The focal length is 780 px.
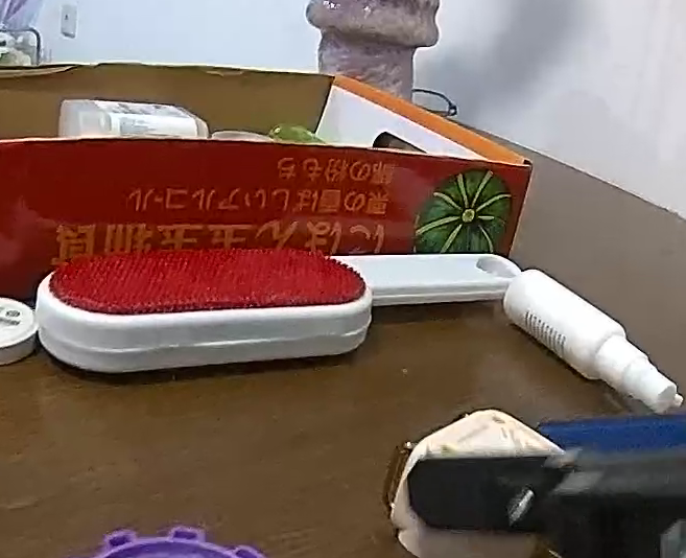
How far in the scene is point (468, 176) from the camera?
1.234 feet

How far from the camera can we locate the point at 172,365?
0.865ft

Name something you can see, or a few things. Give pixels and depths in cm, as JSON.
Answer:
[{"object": "red cardboard box", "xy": [174, 224], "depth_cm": 31.7}, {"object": "white spray bottle", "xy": [582, 339], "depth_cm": 33.3}, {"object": "red lint brush", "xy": [206, 302], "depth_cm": 26.7}]

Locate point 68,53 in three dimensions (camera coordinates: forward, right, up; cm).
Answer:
(190.3, -68.3, 61.2)

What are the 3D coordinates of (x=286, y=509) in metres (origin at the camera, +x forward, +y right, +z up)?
(0.216, -0.015, -0.065)

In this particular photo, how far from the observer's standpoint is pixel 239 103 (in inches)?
21.30

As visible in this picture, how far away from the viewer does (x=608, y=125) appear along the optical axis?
81.4 centimetres

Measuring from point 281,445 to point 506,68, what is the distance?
765mm

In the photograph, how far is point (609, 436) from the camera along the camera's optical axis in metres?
0.200

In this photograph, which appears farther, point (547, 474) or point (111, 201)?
point (111, 201)

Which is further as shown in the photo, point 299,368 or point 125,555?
point 299,368

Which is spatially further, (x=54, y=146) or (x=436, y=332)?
(x=436, y=332)

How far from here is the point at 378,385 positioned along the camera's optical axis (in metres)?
0.295

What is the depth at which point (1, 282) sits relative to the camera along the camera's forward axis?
291 millimetres

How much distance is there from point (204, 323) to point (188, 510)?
75 millimetres

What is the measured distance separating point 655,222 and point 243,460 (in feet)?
1.877

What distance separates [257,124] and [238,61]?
852 millimetres

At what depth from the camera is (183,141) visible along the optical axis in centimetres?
30.3
